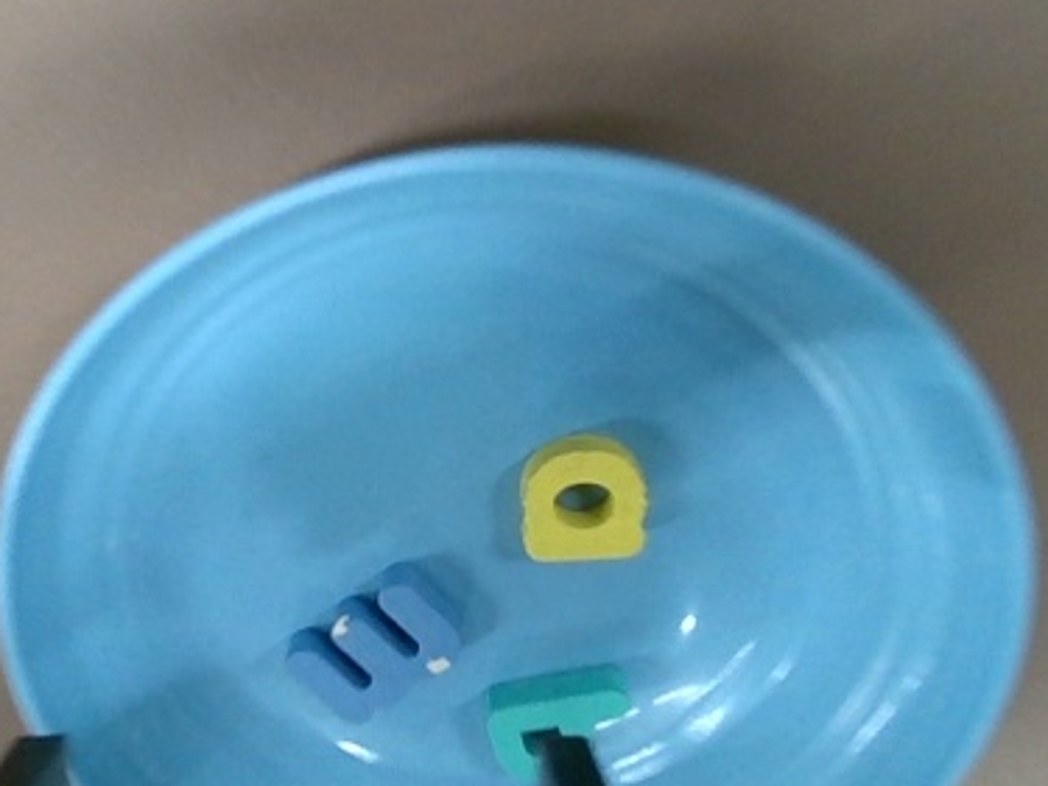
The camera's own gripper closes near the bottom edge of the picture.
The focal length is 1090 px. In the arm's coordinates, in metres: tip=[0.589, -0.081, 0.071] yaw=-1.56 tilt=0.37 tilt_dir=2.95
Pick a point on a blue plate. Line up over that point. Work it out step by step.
Blue plate: at (311, 404)
Where the gripper would land: (347, 526)
Error right in the picture ≈ -0.007 m
Error up in the picture ≈ 0.028 m
Picture right, in the arm's axes = (cos(yaw), sin(yaw)) = (cos(-1.56), sin(-1.56)) = (0.011, -1.000)
Picture up, in the arm's axes = (-sin(yaw), cos(yaw)) = (1.000, 0.011)
Move = error right × picture right + error up × picture up = -0.007 × (0.011, -1.000) + 0.028 × (1.000, 0.011) = (0.028, 0.007) m
Target = tip + move = (0.589, -0.081) + (0.028, 0.007) = (0.617, -0.074) m
Distance to move = √(0.028² + 0.007²) = 0.029 m
Lined up to begin with (within 0.02 m)? 0.029 ≥ 0.02, so no
